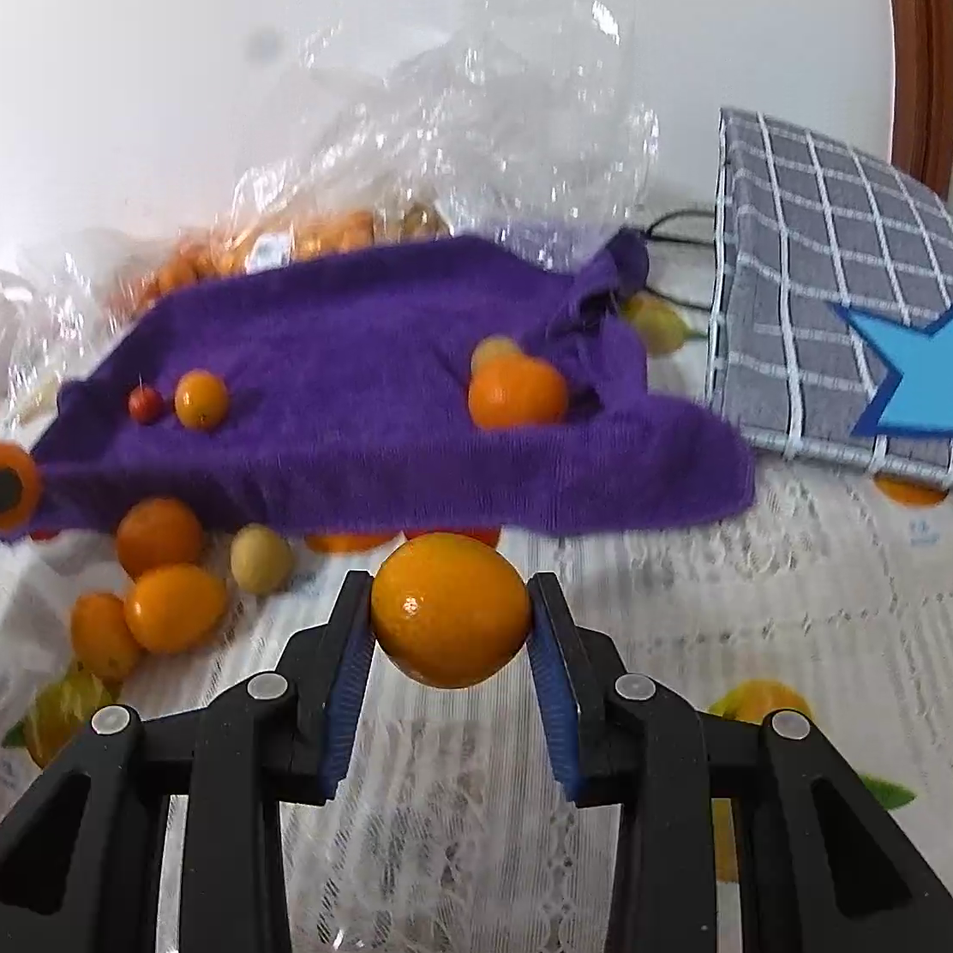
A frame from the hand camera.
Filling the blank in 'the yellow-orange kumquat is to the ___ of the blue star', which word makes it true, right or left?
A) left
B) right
A
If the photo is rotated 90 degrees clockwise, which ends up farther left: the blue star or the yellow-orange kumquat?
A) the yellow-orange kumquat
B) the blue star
A
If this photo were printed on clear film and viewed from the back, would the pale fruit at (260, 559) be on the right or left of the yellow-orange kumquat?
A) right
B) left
A
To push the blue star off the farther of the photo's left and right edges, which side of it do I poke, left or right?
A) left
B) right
B
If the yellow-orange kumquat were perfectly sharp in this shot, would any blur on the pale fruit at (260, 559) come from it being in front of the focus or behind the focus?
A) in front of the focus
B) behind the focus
B
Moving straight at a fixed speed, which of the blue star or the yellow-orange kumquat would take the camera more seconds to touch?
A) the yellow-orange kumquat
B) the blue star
B
